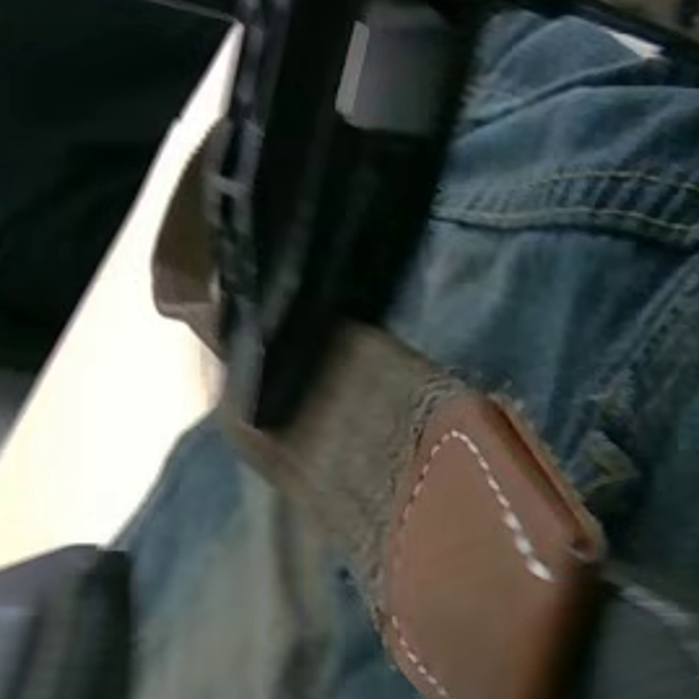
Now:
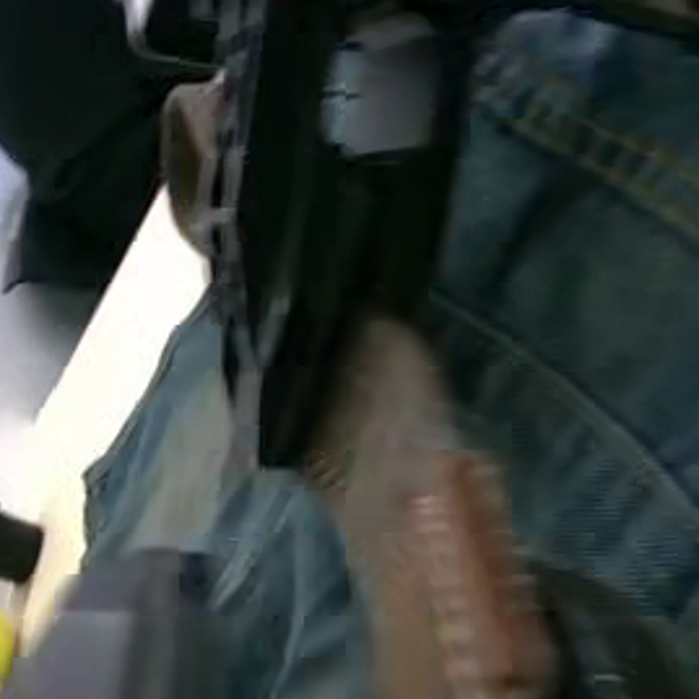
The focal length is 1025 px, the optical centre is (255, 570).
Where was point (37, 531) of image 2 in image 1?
out of view
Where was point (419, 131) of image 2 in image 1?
moved
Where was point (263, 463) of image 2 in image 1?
moved
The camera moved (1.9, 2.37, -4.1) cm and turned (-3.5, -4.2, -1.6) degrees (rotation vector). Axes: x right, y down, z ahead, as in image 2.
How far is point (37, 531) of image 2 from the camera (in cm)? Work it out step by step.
Same point in image 1: out of view, so can't triangulate
Estimated depth ≈ 76.7 cm
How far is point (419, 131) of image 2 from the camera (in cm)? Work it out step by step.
Same point in image 1: it moved, so can't triangulate
Estimated depth ≈ 17.4 cm
